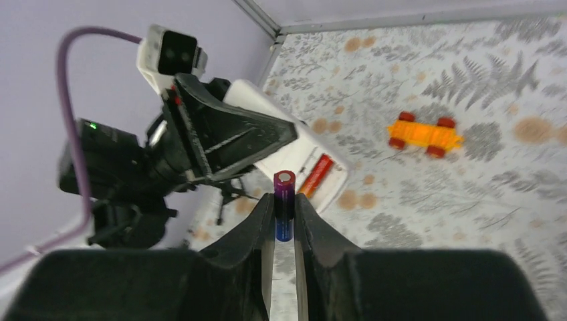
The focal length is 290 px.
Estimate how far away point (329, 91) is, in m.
0.65
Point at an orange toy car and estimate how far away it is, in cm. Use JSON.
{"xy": [436, 137], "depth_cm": 44.5}
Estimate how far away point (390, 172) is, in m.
0.50
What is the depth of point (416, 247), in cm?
43.6
